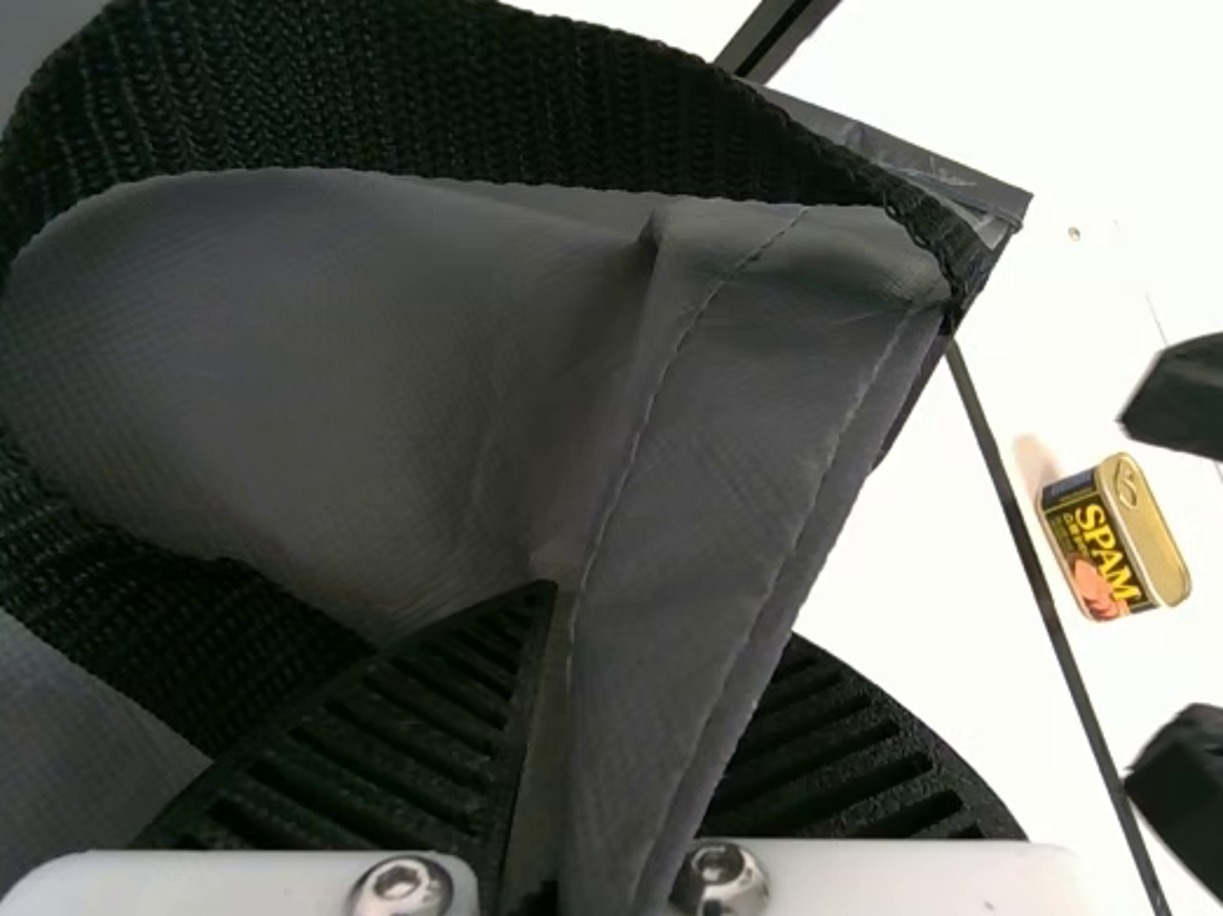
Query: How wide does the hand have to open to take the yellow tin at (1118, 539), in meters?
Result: Something like 0.070 m.
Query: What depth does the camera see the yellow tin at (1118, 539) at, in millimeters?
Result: 549 mm from the camera.
